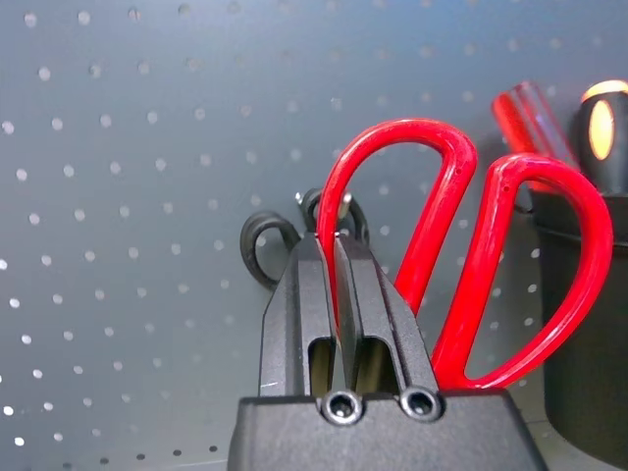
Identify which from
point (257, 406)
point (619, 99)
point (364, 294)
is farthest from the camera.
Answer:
point (619, 99)

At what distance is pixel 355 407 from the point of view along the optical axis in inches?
3.47

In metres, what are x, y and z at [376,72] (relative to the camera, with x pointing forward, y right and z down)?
(0.180, 0.029, -0.079)

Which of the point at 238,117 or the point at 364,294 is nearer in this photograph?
the point at 364,294

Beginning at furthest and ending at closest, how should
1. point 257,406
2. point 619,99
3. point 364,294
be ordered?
point 619,99, point 364,294, point 257,406

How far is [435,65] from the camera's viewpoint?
0.589 feet

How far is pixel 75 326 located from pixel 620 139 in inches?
11.85

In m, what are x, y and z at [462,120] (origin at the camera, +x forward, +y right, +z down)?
(0.189, 0.073, -0.059)

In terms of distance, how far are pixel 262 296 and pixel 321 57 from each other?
127 millimetres

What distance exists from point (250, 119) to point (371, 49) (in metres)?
0.065

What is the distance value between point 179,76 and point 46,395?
0.203 m

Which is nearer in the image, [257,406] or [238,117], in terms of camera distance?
[257,406]

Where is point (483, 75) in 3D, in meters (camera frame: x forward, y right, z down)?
(0.181, 0.081, -0.078)

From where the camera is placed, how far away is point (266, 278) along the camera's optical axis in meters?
0.199

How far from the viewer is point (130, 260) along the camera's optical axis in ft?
0.670

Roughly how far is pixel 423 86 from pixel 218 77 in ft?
0.319

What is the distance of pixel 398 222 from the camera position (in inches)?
8.12

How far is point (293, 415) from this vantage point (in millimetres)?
86

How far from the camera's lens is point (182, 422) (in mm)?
238

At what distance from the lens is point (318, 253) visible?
0.165 m

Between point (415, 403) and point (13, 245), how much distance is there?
21.3 cm

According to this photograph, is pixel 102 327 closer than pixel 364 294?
No

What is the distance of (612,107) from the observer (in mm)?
184
